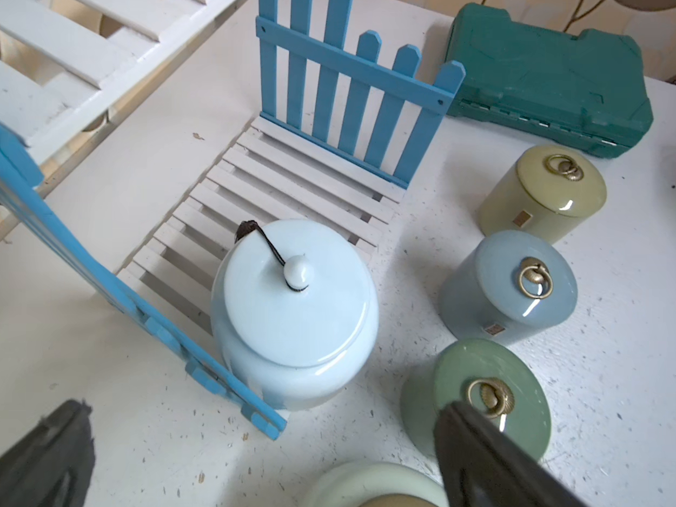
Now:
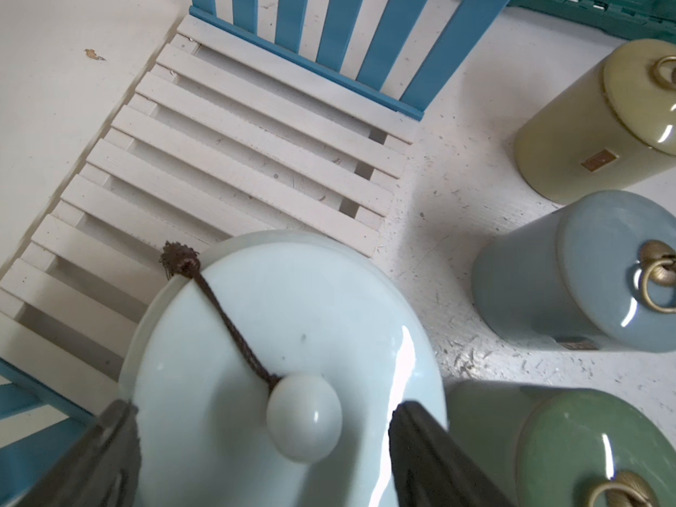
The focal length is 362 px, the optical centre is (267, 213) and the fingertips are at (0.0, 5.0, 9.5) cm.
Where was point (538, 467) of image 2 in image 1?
[443, 372]
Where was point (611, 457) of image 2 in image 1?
[487, 370]
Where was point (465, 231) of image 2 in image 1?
[436, 265]
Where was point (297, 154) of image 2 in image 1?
[321, 203]
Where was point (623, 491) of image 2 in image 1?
[489, 385]
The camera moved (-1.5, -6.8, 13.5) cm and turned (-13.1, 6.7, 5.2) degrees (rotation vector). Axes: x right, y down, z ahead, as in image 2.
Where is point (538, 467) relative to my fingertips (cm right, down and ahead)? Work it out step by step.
Match in image 1: (443, 372)
Lens distortion: small
With the camera's turn undone = (443, 372) rotated by (13.1, -6.7, -5.2) degrees = (393, 263)
Disparity in y = 263 - 467 = -204 px
Pixels from centre = 263 - 213 = 50 px
Depth = (focal length * move down - pixels from centre * move ahead) / disparity = (362 * (-6.8) - 50 * 13.5) / (-204) = (-2461.6 - 675) / (-204) = -3136.6 / (-204) = 15.4 cm
Right of the camera ~ 11.6 cm
Down from the camera ~ 10.1 cm
From the fingertips = (right, down, depth) - fingertips = (11.6, 10.1, 15.4) - (0.0, 5.0, 9.5) = (11.6, 5.1, 5.9) cm
Would the fingertips close on that exact spot? no
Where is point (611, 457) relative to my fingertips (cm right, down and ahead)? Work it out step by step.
Match in image 1: (487, 370)
Lens distortion: small
With the camera's turn undone = (487, 370) rotated by (13.1, -6.7, -5.2) degrees = (430, 257)
Disparity in y = 257 - 457 = -200 px
Pixels from centre = 257 - 213 = 44 px
Depth = (focal length * move down - pixels from centre * move ahead) / disparity = (362 * (-6.8) - 44 * 13.5) / (-200) = (-2461.6 - 594) / (-200) = -3055.6 / (-200) = 15.3 cm
Right of the camera ~ 14.6 cm
Down from the camera ~ 9.7 cm
From the fingertips = (right, down, depth) - fingertips = (14.6, 9.7, 15.3) - (0.0, 5.0, 9.5) = (14.6, 4.7, 5.8) cm
Would the fingertips close on that exact spot? no
